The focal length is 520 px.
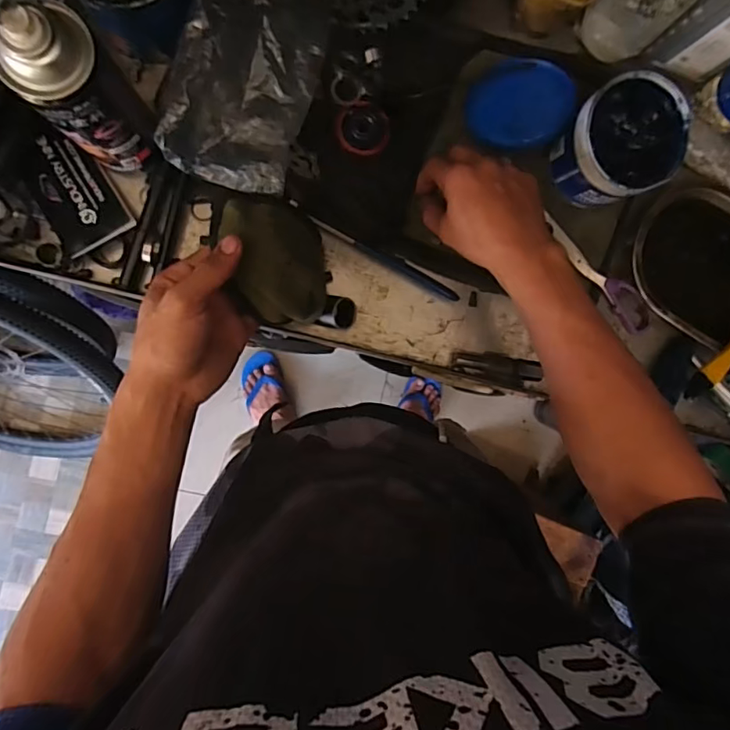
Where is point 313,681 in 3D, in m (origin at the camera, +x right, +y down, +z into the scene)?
(-0.022, 0.139, 0.230)

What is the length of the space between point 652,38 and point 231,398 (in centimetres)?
114.7

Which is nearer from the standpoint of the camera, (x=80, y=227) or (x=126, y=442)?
(x=126, y=442)

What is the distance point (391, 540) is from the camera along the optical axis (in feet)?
1.13

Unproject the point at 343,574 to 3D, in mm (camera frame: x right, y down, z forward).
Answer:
(-12, 124, 309)

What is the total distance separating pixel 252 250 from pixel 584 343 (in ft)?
0.86

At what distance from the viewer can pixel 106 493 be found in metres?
0.38

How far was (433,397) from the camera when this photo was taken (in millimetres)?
1363

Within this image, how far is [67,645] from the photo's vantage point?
0.35 metres

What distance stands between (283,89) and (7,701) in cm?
50.4

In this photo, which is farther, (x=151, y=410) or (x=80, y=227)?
(x=80, y=227)

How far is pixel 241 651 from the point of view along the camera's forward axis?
25.4 cm

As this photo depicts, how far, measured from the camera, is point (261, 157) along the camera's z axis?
19.42 inches

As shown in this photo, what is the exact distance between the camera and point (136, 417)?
0.39 meters

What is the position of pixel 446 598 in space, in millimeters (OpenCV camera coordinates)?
(45, 126, 277)

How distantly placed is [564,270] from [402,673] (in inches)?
12.24

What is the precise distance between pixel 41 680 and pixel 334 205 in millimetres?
431

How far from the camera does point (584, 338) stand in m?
0.38

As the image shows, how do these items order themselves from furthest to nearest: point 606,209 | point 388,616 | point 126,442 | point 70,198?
point 606,209, point 70,198, point 126,442, point 388,616

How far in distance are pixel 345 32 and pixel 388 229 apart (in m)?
0.18

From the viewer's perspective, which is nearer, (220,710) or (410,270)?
(220,710)

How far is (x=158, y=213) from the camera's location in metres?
0.50

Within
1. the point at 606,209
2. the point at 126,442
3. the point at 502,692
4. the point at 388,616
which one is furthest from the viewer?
the point at 606,209
